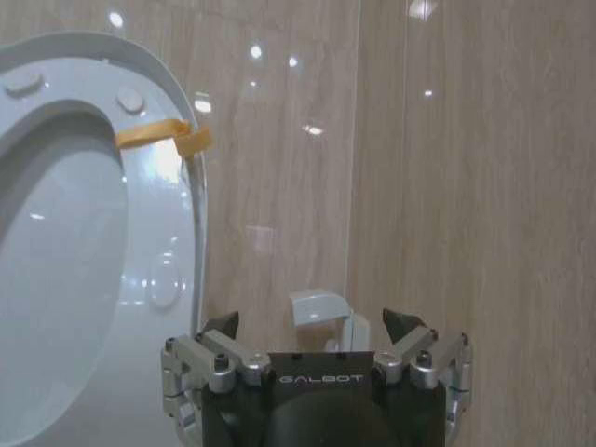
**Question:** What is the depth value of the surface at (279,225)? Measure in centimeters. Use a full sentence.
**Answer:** Seen from the camera, the surface at (279,225) lies at a depth of 75.6cm.

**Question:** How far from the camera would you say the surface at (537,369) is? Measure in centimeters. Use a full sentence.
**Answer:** Measured from the camera, the surface at (537,369) is 25.7cm away.

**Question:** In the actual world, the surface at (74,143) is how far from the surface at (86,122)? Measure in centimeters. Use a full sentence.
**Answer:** The surface at (74,143) and the surface at (86,122) sit about 2.8cm from each other.

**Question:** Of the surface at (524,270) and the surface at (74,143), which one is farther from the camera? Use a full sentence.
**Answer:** Of the pair the surface at (74,143) and the surface at (524,270), the one farther out is the surface at (74,143).

